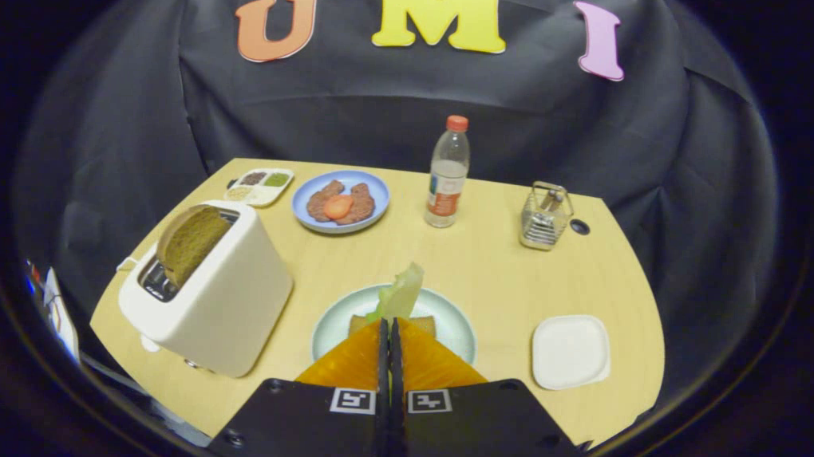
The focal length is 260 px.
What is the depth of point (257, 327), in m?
0.253
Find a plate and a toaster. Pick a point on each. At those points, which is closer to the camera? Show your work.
Plate: at (351, 178), depth ≈ 60.0 cm
Toaster: at (209, 317), depth ≈ 17.9 cm
Comparison: 17.9 < 60.0
Closer to the camera: toaster
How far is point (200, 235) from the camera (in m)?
0.209
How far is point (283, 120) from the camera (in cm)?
72.5
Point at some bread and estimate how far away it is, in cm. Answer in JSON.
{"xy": [191, 235], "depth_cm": 19.9}
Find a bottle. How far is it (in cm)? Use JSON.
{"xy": [450, 158], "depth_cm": 39.8}
